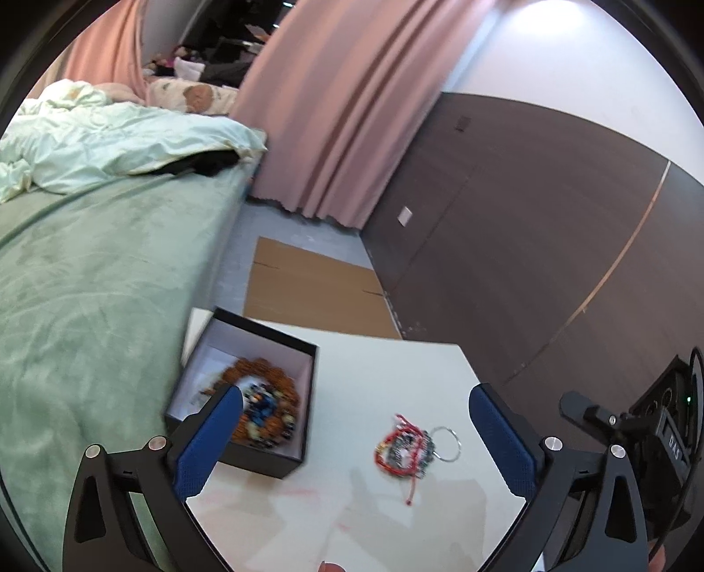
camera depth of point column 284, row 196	1498 mm
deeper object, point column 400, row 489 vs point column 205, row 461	point column 400, row 489
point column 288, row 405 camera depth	203 mm
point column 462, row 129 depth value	1063 mm
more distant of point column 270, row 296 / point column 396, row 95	point column 396, row 95
